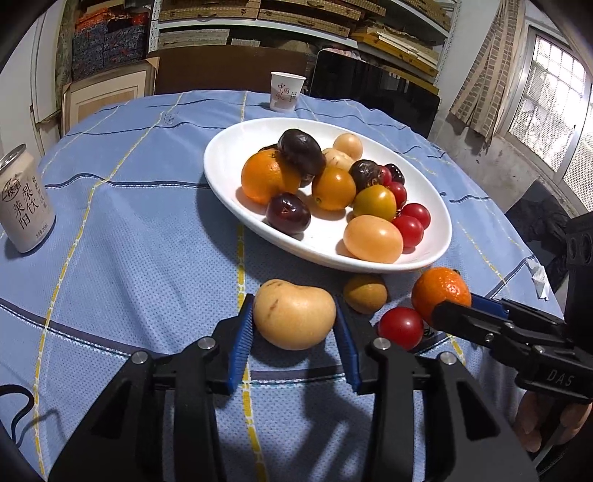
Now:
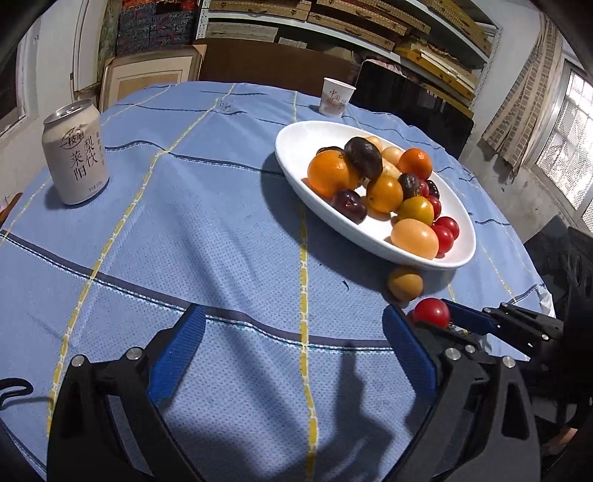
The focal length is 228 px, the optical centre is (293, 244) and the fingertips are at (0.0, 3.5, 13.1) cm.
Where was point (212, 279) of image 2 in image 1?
[140, 320]
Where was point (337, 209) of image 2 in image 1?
[268, 220]
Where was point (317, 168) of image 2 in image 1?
[249, 173]
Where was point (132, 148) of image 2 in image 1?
[75, 182]
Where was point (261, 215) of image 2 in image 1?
[195, 237]
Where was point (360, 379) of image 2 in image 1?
[316, 413]
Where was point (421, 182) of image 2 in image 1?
[381, 168]
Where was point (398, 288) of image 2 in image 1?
[356, 301]
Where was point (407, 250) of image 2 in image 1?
[361, 257]
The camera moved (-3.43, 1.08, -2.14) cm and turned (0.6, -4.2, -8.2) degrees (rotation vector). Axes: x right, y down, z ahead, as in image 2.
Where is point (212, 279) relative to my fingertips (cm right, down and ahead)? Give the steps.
Match in image 1: (140, 320)
Lens distortion: too large to triangulate
Depth by eye: about 12.9 cm
Right of the camera: about -4.8 cm
Down from the camera: about 2.0 cm
Offset = (right, down, depth) - fingertips = (-4.8, 2.0, 12.9) - (0.0, 3.5, 13.1) = (-4.8, -1.5, -0.2) cm
Between the fingers? maybe
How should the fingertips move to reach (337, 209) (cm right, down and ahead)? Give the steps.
Match in image 1: (268, 220)
Lens distortion: small
Corrected for the turn = (268, 220) rotated by (-0.6, 4.2, 8.2) degrees = (288, 220)
Disparity in x = 288 - 337 = -49 px
Pixels from centre = 288 - 293 = -5 px
Depth = (focal length * move right - pixels from centre * move ahead) / disparity = (228 * (-3.43) - (-5) * (-2.14)) / (-49) = (-782.04 - 10.7) / (-49) = -792.74 / (-49) = 16.2 cm
Right of the camera = (x - centre x) * depth / focal length = (337 - 293) * 16.2 / 228 = 3.1 cm
Down from the camera = (y - centre y) * depth / focal length = (209 - 244) * 16.2 / 228 = -2.5 cm
Offset = (right, down, depth) - fingertips = (3.1, -2.5, 16.2) - (0.0, 3.5, 13.1) = (3.1, -6.0, 3.1) cm
Between the fingers? no
